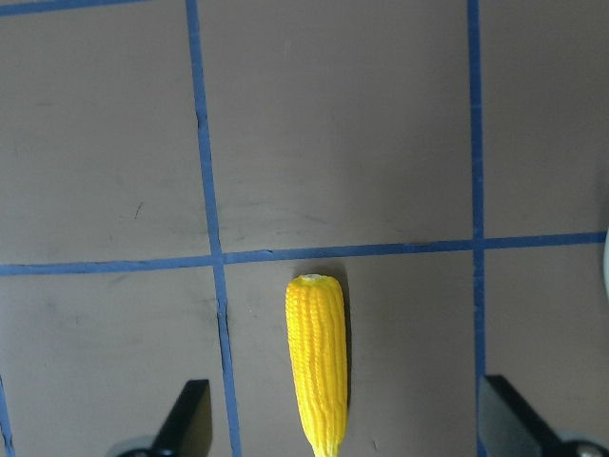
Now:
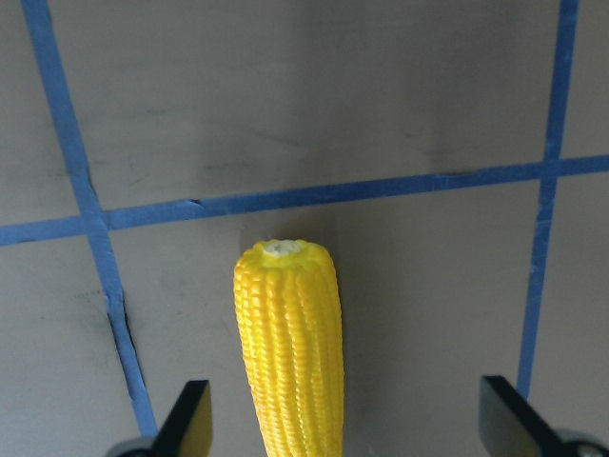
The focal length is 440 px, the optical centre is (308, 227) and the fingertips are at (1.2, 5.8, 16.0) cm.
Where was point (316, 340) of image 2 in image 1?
[326, 328]
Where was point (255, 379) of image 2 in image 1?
[293, 352]
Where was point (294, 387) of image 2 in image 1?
[314, 357]
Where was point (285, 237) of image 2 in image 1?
[316, 273]
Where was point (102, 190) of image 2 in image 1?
[223, 242]
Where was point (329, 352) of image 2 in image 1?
[335, 337]
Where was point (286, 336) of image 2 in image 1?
[310, 323]
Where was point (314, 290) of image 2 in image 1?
[326, 298]
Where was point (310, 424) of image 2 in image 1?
[323, 384]
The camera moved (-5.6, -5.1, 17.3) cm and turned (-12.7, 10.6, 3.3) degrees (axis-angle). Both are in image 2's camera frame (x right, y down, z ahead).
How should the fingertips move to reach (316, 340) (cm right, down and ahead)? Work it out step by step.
Match in image 1: (326, 328)
Lens distortion: small
Corrected for the turn = (326, 328) rotated by (12.7, -10.6, -3.3) degrees = (247, 230)
Shift in y = 230 - 340 = -110 px
Pixels from centre = 230 - 227 = 3 px
Depth = (focal length * move down - pixels from centre * move ahead) / shift = (440 * (-5.1) - 3 * 17.3) / (-110) = (-2244 - 51.9) / (-110) = -2295.9 / (-110) = 20.9 cm
Right of the camera = (x - centre x) * depth / focal length = (316 - 308) * 20.9 / 440 = 0.4 cm
Down from the camera = (y - centre y) * depth / focal length = (340 - 227) * 20.9 / 440 = 5.4 cm
Offset = (right, down, depth) - fingertips = (0.4, 5.4, 20.9) - (1.2, 5.8, 16.0) = (-0.8, -0.4, 4.9) cm
Between the fingers? no
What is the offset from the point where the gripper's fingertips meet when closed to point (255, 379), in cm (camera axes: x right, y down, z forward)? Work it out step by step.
Match in image 1: (293, 352)
Lens distortion: small
Corrected for the turn = (293, 352) rotated by (12.7, -10.6, -3.3) degrees = (216, 256)
Shift in y = 256 - 379 = -123 px
Pixels from centre = 256 - 227 = 29 px
Depth = (focal length * move down - pixels from centre * move ahead) / shift = (440 * (-5.1) - 29 * 17.3) / (-123) = (-2244 - 501.7) / (-123) = -2745.7 / (-123) = 22.3 cm
Right of the camera = (x - centre x) * depth / focal length = (255 - 308) * 22.3 / 440 = -2.7 cm
Down from the camera = (y - centre y) * depth / focal length = (379 - 227) * 22.3 / 440 = 7.7 cm
Offset = (right, down, depth) - fingertips = (-2.7, 7.7, 22.3) - (1.2, 5.8, 16.0) = (-3.9, 1.9, 6.3) cm
Between the fingers? no
